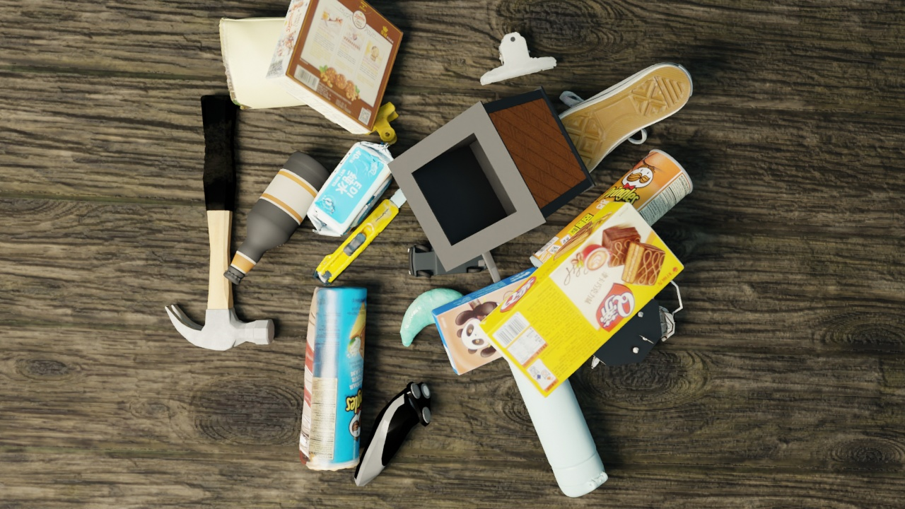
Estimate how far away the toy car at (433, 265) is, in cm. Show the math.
Opposite edges: (408, 260), (485, 263)
Actual size parallel to the image plane ≈ 10.1 cm
Apparent size = √((485 - 408)² + (263 - 260)²) = 77 px
Focal length ≈ 650 px
Depth = focal length × actual size / apparent size = 650 × 10.1 / 77 = 85.3 cm
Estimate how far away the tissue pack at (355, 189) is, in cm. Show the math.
Opposite edges: (385, 144), (320, 234)
Actual size parallel to the image plane ≈ 14.1 cm
Apparent size = √((385 - 320)² + (234 - 144)²) = 111 px
Depth = focal length × actual size / apparent size = 650 × 14.1 / 111 = 82.6 cm
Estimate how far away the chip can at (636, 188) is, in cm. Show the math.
Opposite edges: (536, 266), (666, 152)
Actual size parallel to the image plane ≈ 22.6 cm
Apparent size = √((666 - 536)² + (266 - 152)²) = 173 px
Depth = focal length × actual size / apparent size = 650 × 22.6 / 173 = 84.9 cm
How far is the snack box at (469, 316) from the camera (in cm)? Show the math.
Opposite edges: (432, 313), (535, 269)
Actual size parallel to the image plane ≈ 14.6 cm
Apparent size = √((535 - 432)² + (313 - 269)²) = 112 px
Depth = focal length × actual size / apparent size = 650 × 14.6 / 112 = 84.7 cm
